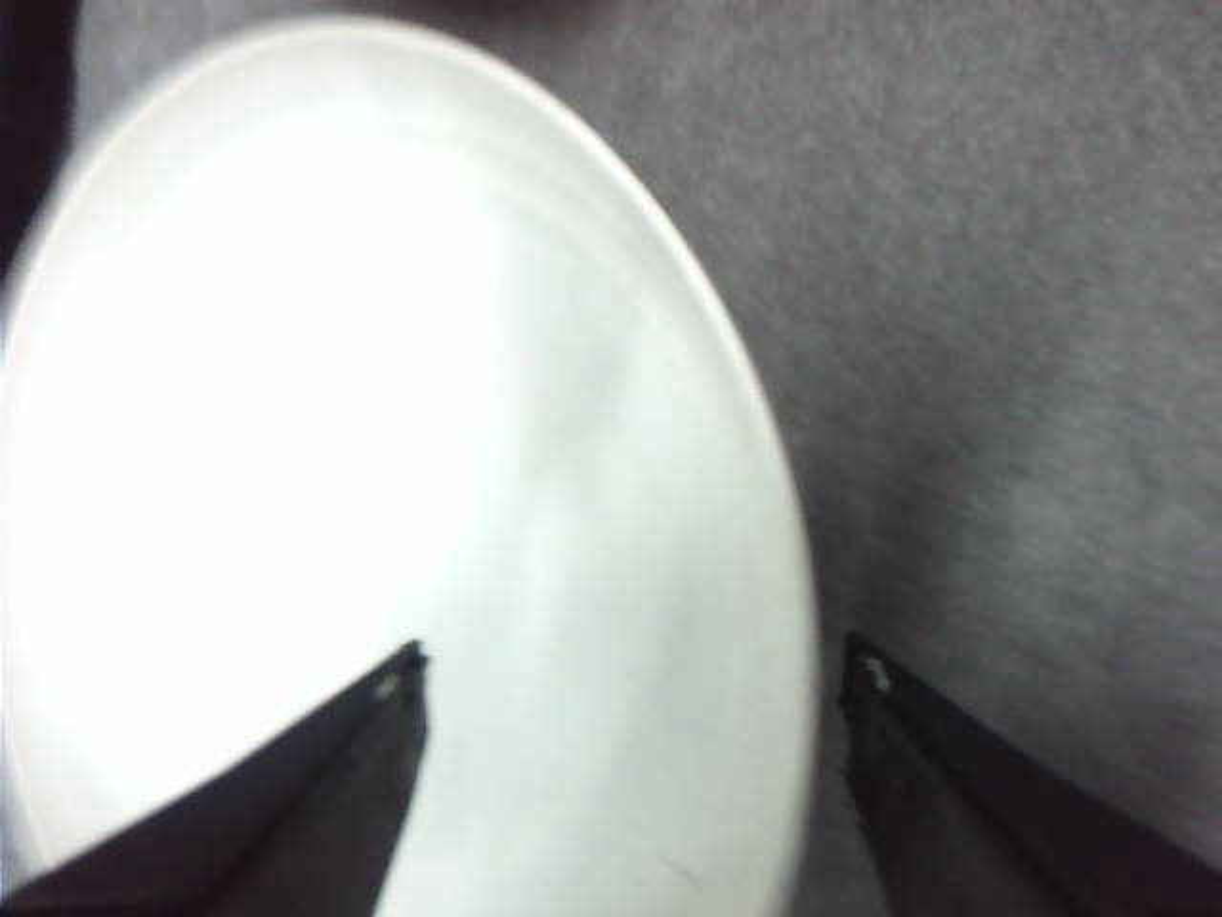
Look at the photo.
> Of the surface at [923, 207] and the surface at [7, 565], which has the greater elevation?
The surface at [7, 565] is higher.
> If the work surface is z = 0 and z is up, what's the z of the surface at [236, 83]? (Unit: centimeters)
It's 1.9 cm up.
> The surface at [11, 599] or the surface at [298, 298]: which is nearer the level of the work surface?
It's the surface at [298, 298].
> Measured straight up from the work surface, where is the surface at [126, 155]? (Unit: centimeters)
Its height is 2.2 cm.
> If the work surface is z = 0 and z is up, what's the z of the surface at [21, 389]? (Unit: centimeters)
Its height is 2.1 cm.
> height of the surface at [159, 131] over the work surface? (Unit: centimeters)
It's 2.0 cm up.
